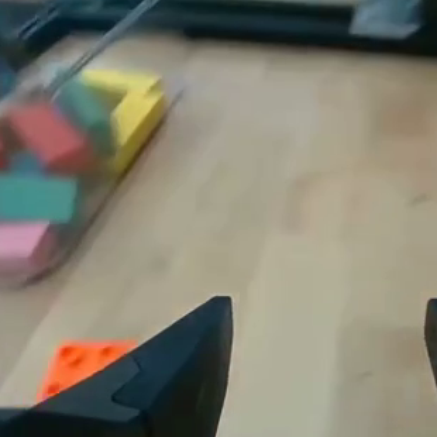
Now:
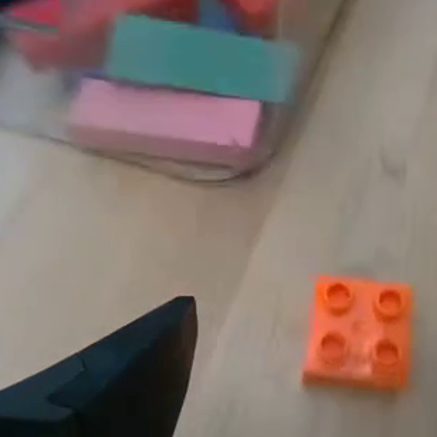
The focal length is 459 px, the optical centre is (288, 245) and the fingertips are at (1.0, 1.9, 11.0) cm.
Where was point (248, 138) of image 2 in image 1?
[33, 250]
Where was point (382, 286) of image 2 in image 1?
[105, 344]
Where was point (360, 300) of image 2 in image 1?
[88, 357]
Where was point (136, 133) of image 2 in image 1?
out of view
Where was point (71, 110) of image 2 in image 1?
out of view
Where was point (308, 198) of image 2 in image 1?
[85, 291]
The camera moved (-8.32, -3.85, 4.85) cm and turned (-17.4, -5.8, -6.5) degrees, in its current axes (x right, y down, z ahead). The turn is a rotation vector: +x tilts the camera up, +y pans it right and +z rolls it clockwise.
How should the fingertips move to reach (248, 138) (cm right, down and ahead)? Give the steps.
Match in image 1: (33, 250)
Lens distortion: small
With the camera's turn undone = (33, 250) rotated by (17.4, 5.8, 6.5) degrees = (88, 83)
Parallax in x = 88 - 248 = -160 px
Pixels from centre = 88 - 288 = -200 px
Depth = (focal length * move right - pixels from centre * move ahead) / parallax = (459 * (-8.32) - (-200) * 4.85) / (-160) = (-3818.88 - (-970)) / (-160) = -2848.88 / (-160) = 17.8 cm
Right of the camera = (x - centre x) * depth / focal length = (248 - 288) * 17.8 / 459 = -1.6 cm
Down from the camera = (y - centre y) * depth / focal length = (138 - 245) * 17.8 / 459 = -4.1 cm
Offset = (right, down, depth) - fingertips = (-1.6, -4.1, 17.8) - (1.0, 1.9, 11.0) = (-2.6, -6.0, 6.8) cm
Would closing now pinch that exact spot? no
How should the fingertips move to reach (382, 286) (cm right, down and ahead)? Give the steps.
Match in image 1: (105, 344)
Lens distortion: small
With the camera's turn undone = (105, 344) rotated by (17.4, 5.8, 6.5) degrees = (157, 184)
Parallax in x = 157 - 382 = -225 px
Pixels from centre = 157 - 288 = -131 px
Depth = (focal length * move right - pixels from centre * move ahead) / parallax = (459 * (-8.32) - (-131) * 4.85) / (-225) = (-3818.88 - (-635.35)) / (-225) = -3183.53 / (-225) = 14.1 cm
Right of the camera = (x - centre x) * depth / focal length = (382 - 288) * 14.1 / 459 = 2.9 cm
Down from the camera = (y - centre y) * depth / focal length = (286 - 245) * 14.1 / 459 = 1.3 cm
Offset = (right, down, depth) - fingertips = (2.9, 1.3, 14.1) - (1.0, 1.9, 11.0) = (1.9, -0.6, 3.1) cm
Would closing now pinch that exact spot? no
